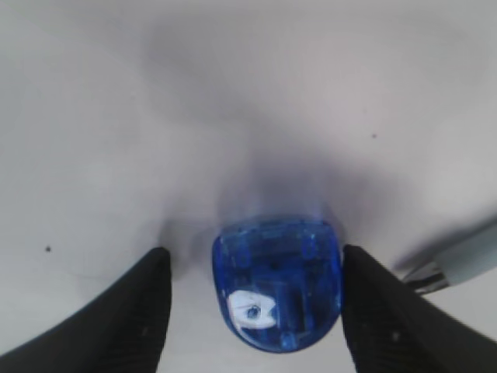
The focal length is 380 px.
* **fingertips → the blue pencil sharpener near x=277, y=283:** 1.6 cm
